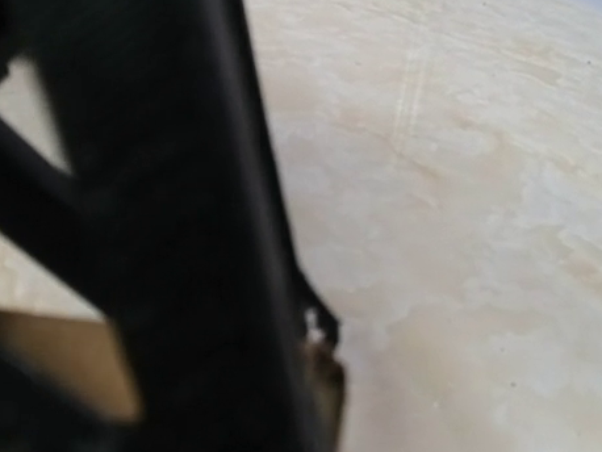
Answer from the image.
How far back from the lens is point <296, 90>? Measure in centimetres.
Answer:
34.0 centimetres.
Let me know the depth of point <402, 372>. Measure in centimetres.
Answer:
19.0 centimetres.
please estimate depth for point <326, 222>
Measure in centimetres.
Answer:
24.7 centimetres.
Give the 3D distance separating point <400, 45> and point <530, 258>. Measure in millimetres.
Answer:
215 millimetres.
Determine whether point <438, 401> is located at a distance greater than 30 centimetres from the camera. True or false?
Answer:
False.
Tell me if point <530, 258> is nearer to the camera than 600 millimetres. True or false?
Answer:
True.
